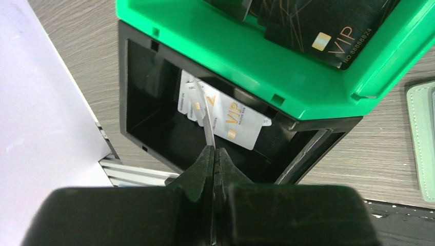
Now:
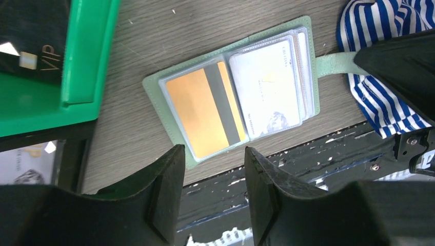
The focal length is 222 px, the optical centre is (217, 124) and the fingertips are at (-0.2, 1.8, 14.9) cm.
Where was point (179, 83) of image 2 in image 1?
out of view
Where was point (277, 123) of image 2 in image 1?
out of view
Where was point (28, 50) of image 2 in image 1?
[327, 31]
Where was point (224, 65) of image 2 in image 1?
out of view
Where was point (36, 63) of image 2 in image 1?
[326, 45]
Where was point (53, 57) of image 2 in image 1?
[347, 40]
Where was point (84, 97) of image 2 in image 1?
[369, 91]
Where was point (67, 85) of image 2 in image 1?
[370, 76]
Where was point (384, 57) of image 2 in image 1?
out of view
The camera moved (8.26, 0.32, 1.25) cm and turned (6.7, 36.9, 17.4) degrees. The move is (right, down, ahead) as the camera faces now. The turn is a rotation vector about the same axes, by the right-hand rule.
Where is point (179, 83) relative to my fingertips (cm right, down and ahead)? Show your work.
Same point in image 1: out of view, so can't triangulate
Estimated depth: about 19.0 cm
Right of the camera = (x - centre x) * depth / focal length = (179 - 217) * 19.0 / 222 = -3.3 cm
Down from the camera = (y - centre y) * depth / focal length = (83 - 124) * 19.0 / 222 = -3.5 cm
From the fingertips = (right, down, depth) - fingertips = (-3.3, -3.5, 19.0) - (-0.2, 1.8, 14.9) = (-3.1, -5.3, 4.1) cm
Between the fingers? no
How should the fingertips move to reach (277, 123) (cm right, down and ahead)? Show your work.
Same point in image 1: out of view, so can't triangulate
Estimated depth: about 22.4 cm
Right of the camera = (x - centre x) * depth / focal length = (277 - 217) * 22.4 / 222 = 6.1 cm
Down from the camera = (y - centre y) * depth / focal length = (123 - 124) * 22.4 / 222 = -0.1 cm
From the fingertips = (right, down, depth) - fingertips = (6.1, -0.1, 22.4) - (-0.2, 1.8, 14.9) = (6.3, -1.9, 7.5) cm
Between the fingers? no
